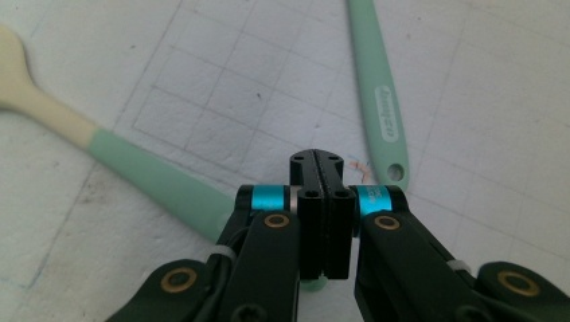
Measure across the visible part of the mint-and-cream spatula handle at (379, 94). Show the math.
Physical size: about 1.5 cm
Edges: (360, 98), (395, 91)
Apparent size = sqrt((395 - 360)^2 + (98 - 91)^2) = 36 px
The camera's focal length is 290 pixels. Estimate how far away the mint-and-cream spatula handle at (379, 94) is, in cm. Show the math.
Depth = focal length * physical size / apparent size = 290 * 1.5 / 36 = 12.1 cm
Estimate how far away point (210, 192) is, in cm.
11.7
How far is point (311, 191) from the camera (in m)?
0.077
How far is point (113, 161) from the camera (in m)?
0.116
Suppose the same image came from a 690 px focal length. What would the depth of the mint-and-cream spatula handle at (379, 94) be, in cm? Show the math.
Depth = focal length * physical size / apparent size = 690 * 1.5 / 36 = 28.8 cm
